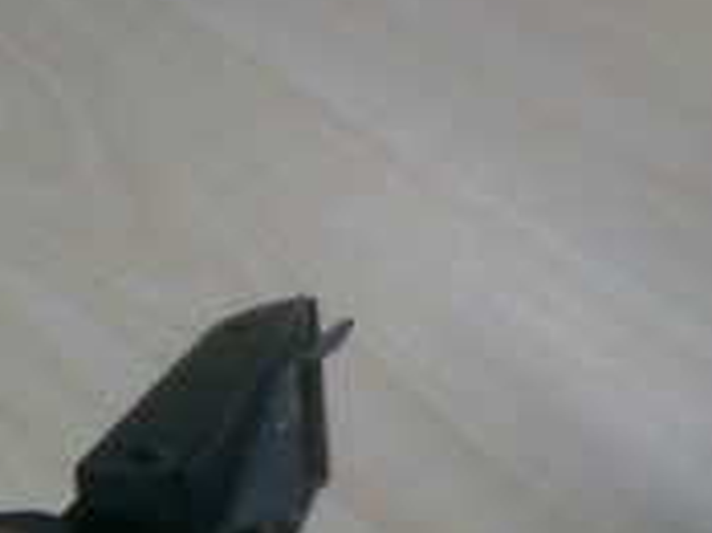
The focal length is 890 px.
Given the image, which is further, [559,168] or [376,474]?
[559,168]

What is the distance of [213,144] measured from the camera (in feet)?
0.657

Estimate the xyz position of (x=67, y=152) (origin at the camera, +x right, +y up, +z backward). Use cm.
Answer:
(-6.2, 2.5, -21.3)

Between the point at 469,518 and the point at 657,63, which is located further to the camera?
the point at 657,63

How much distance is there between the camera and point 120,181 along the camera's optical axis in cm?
20.3

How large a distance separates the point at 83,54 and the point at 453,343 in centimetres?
12.6

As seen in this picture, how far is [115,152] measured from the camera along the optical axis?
0.208m

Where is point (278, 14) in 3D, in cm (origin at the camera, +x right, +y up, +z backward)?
(-1.7, 5.9, -21.6)

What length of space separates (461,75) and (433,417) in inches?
3.06

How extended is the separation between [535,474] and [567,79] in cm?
8.4

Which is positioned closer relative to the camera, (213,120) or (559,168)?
(559,168)

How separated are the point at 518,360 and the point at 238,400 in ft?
0.267

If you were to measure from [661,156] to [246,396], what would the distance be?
0.112 metres

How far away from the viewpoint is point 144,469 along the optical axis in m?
0.069

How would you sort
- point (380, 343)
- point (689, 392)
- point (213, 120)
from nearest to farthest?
point (689, 392) < point (380, 343) < point (213, 120)

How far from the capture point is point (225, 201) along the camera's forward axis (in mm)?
191

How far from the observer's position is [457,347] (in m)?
0.157

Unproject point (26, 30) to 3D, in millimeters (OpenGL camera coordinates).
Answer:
(-79, 58, -240)

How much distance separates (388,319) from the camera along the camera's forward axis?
0.538 ft

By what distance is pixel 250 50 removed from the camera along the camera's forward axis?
213 millimetres

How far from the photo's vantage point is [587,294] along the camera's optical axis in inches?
6.06

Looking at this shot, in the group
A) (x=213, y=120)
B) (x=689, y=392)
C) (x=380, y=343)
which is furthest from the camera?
(x=213, y=120)

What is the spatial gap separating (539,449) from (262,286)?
64 mm
